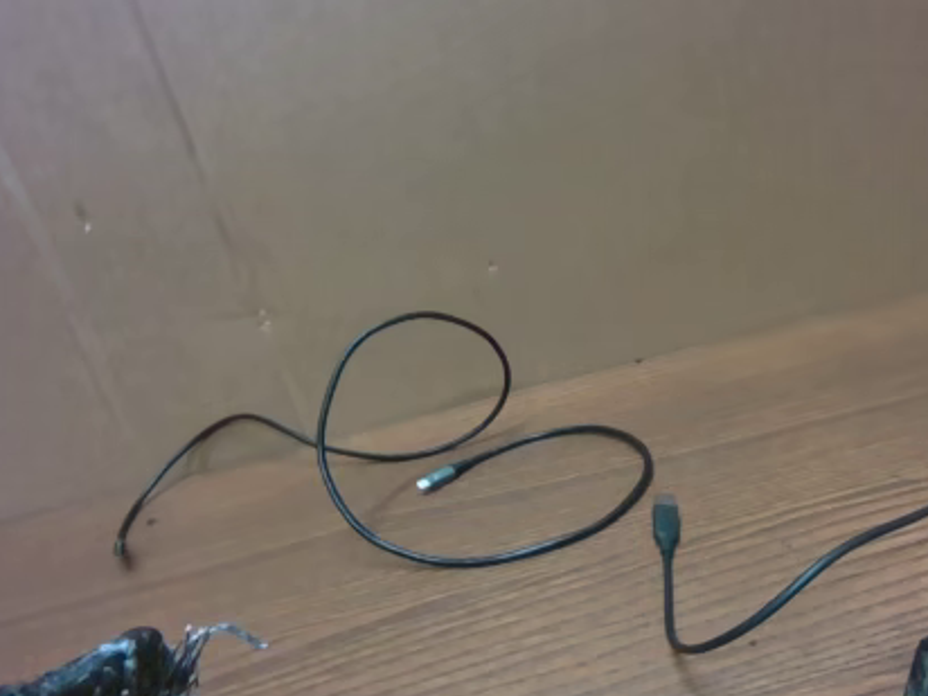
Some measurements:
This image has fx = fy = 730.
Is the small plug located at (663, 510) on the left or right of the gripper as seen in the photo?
Hmm, right.

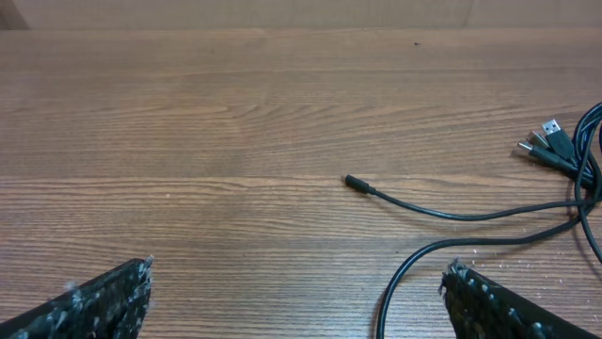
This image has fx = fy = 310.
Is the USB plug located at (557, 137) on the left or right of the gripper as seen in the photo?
Hmm, right.

